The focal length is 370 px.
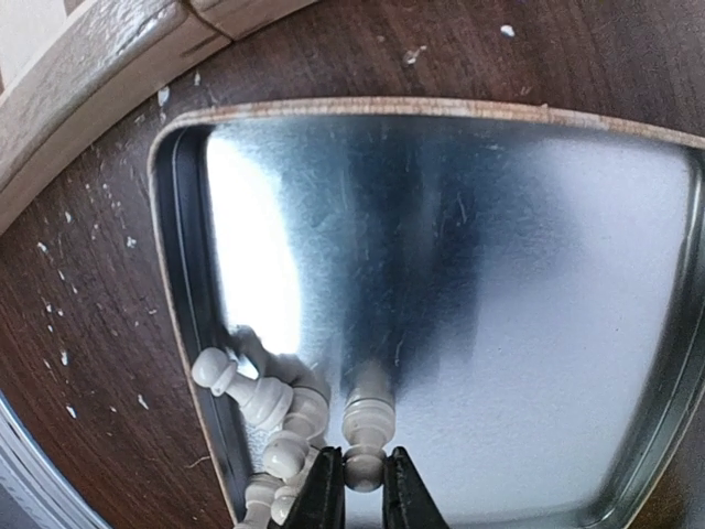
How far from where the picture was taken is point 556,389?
0.339 feet

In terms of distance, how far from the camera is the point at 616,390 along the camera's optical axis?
0.337ft

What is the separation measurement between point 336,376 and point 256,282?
36 millimetres

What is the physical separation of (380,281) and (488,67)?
0.199 feet

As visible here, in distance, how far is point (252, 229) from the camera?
94 mm

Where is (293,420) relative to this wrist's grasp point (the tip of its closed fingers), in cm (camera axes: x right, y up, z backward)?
(-2.0, 1.1, -0.5)

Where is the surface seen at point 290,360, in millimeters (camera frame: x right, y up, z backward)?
(-20, -29, -105)

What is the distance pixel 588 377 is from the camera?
10.1 centimetres

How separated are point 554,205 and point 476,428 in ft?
0.241

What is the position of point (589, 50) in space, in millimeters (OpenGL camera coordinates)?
(60, 55, -74)

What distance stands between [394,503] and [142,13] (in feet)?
0.371

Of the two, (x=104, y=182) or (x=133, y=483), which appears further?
(x=133, y=483)

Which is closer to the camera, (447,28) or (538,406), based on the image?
(447,28)

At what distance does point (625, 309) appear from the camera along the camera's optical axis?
0.094m

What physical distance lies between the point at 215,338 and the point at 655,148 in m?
0.138

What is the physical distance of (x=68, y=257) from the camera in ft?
0.336

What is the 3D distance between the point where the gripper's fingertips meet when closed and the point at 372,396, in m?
0.021

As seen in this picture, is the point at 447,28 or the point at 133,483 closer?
the point at 447,28

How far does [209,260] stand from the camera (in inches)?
3.81

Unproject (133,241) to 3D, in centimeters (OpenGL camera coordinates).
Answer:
(-6.7, 0.6, -9.9)

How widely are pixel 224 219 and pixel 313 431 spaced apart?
0.063m

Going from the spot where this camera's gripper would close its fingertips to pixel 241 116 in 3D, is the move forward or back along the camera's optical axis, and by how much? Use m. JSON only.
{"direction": "back", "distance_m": 0.020}

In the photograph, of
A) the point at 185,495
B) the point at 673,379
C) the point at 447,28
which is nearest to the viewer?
the point at 447,28

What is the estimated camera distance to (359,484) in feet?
0.270

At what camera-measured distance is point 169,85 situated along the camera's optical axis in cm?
8.4

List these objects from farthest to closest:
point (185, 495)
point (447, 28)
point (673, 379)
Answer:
point (185, 495) → point (673, 379) → point (447, 28)

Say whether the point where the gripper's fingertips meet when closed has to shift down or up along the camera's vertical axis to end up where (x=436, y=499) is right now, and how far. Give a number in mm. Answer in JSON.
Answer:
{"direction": "down", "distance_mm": 37}
